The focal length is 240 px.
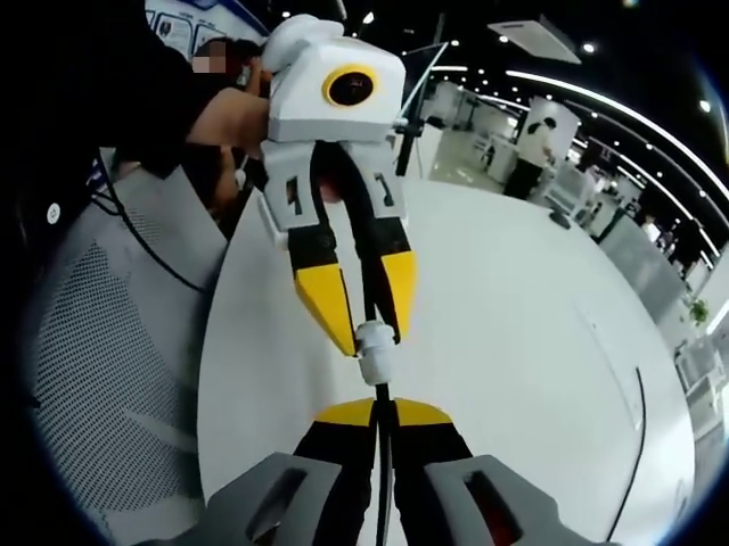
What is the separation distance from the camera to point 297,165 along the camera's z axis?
0.395 feet

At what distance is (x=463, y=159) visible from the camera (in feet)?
12.54

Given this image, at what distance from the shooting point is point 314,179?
13.3cm

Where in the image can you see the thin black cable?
(382, 415)

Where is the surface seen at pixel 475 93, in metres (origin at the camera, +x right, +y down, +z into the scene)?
(2.304, -4.273, 3.861)

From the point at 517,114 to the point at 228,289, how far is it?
6.23 metres

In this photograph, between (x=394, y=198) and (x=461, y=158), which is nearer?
(x=394, y=198)

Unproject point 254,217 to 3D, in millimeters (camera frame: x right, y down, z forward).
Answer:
(-196, -105, 352)

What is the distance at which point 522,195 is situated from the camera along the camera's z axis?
108.67 inches

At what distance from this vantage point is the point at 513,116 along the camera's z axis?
3808mm

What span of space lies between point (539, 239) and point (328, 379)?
0.59 meters

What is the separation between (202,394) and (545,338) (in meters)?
0.41

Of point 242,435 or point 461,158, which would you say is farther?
point 461,158

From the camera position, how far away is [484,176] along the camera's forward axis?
3.45 m

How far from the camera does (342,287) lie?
0.11 metres

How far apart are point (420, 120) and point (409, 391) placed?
69.5 cm

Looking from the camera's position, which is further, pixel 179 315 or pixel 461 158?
pixel 461 158

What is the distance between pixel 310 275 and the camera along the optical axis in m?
0.11
